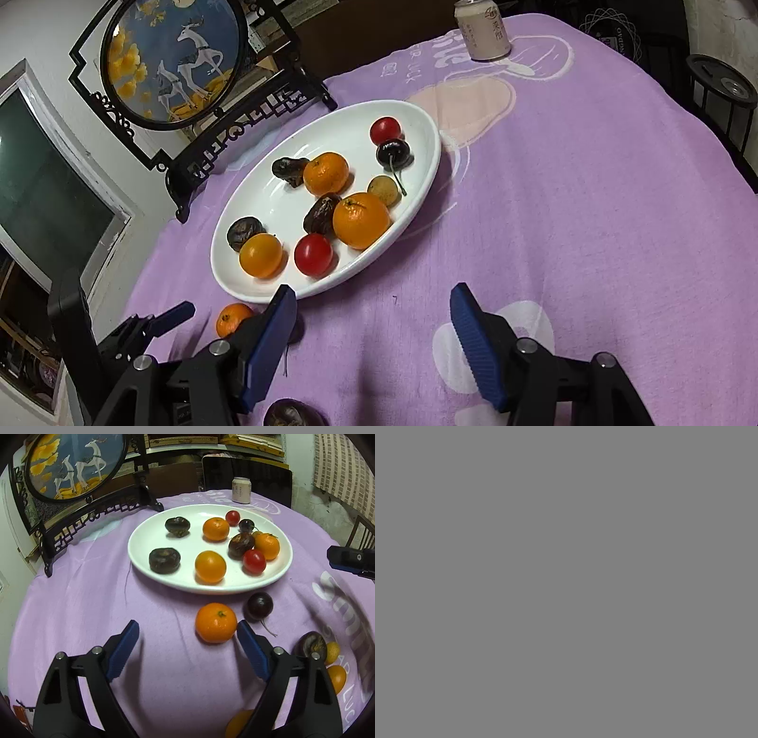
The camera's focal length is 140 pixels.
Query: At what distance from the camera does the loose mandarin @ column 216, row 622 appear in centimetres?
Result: It's about 11.1 cm away.
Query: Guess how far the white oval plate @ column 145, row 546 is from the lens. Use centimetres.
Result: Maybe 21.7 cm.
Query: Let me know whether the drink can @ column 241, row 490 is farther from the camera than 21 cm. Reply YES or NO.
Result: YES
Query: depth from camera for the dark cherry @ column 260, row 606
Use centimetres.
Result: About 12.1 cm from the camera.
